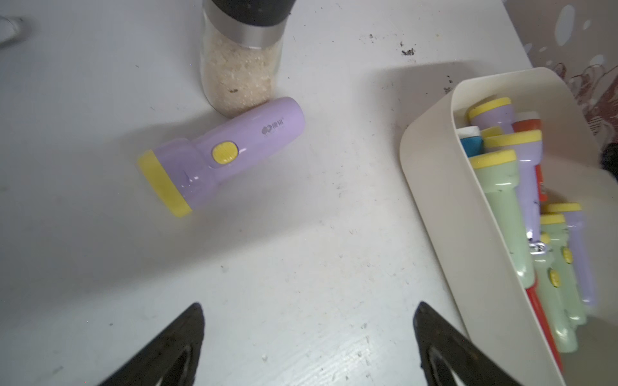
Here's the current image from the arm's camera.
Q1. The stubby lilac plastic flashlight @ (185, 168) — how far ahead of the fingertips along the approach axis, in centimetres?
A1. 6.4 cm

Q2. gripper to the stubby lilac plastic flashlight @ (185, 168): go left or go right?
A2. left

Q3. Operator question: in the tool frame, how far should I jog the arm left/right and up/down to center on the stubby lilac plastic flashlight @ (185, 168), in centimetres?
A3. left by 7.6 cm; up by 3.8 cm

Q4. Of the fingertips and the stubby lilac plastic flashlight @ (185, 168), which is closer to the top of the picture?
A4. the stubby lilac plastic flashlight @ (185, 168)

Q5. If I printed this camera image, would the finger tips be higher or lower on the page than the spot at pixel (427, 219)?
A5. lower

